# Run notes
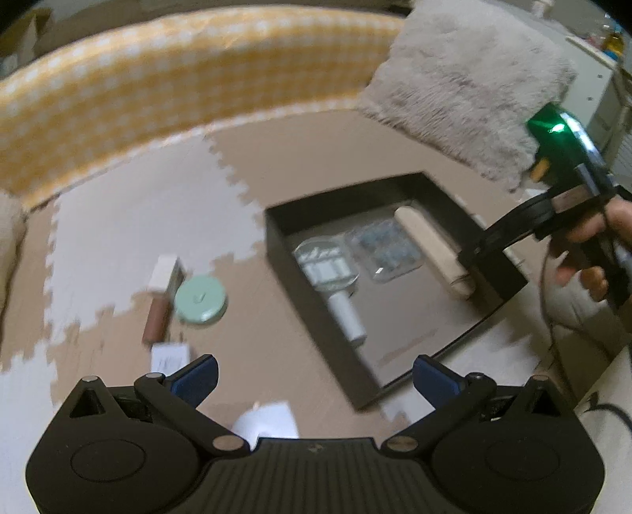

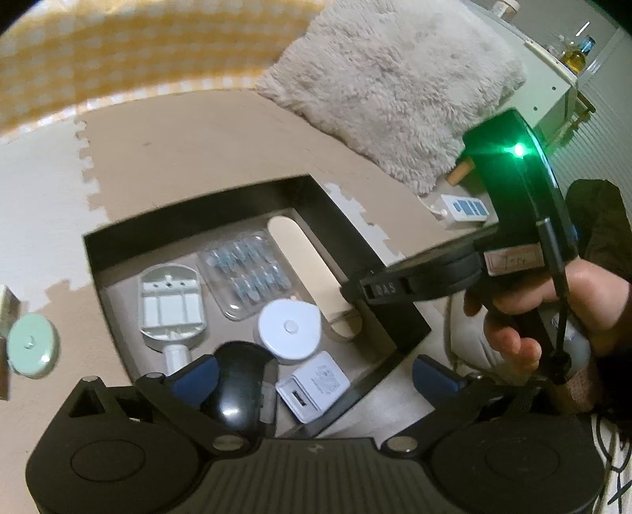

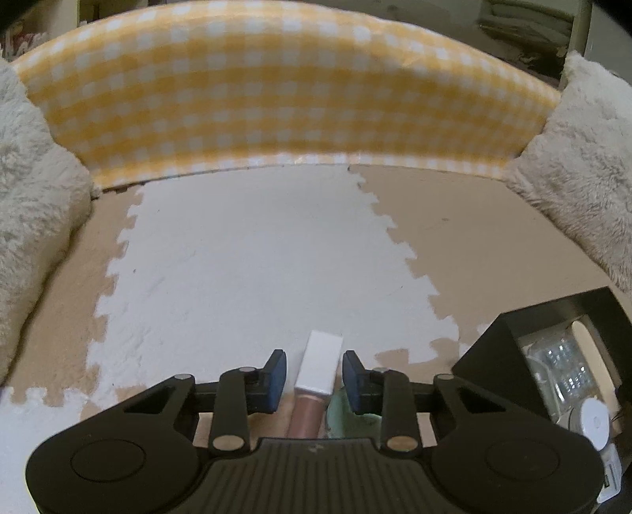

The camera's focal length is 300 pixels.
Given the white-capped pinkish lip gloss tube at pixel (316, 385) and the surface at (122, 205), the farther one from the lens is the surface at (122, 205).
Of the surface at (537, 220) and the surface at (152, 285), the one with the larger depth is the surface at (537, 220).
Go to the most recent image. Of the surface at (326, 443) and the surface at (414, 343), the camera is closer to the surface at (326, 443).
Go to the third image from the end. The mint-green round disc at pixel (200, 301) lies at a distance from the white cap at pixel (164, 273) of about 4.3 cm.
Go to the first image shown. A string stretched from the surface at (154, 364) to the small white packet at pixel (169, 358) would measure 1.5 cm.
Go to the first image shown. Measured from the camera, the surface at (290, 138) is 45.3 cm away.
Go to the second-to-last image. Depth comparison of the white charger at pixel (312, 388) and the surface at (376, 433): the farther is the surface at (376, 433).
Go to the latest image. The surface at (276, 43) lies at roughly 22.8 cm from the camera.
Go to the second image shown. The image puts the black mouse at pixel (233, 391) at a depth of 17.3 cm.
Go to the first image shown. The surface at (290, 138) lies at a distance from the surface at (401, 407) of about 43.4 cm.
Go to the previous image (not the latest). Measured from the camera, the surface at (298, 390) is 19.8 cm away.
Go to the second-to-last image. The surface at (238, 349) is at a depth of 19.3 cm.
